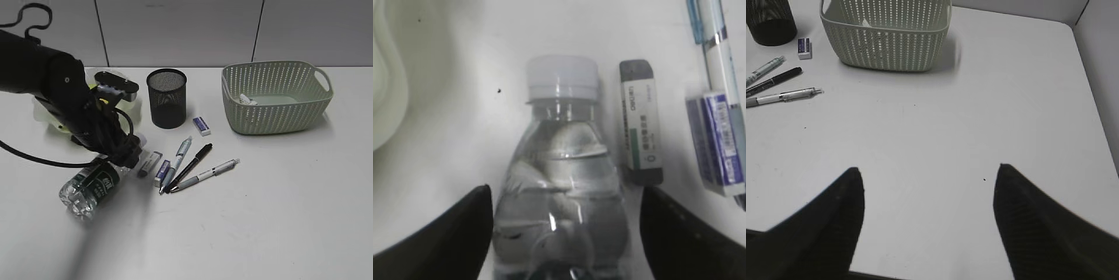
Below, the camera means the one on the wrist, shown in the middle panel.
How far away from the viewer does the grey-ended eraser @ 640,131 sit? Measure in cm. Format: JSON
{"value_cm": 14.8}

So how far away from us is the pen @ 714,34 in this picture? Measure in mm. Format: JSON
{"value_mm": 153}

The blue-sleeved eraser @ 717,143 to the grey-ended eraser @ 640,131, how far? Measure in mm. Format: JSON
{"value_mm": 36}

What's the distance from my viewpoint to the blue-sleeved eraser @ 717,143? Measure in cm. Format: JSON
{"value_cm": 14.1}

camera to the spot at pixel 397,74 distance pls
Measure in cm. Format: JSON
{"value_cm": 15.4}

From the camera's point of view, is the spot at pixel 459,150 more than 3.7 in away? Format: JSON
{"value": true}

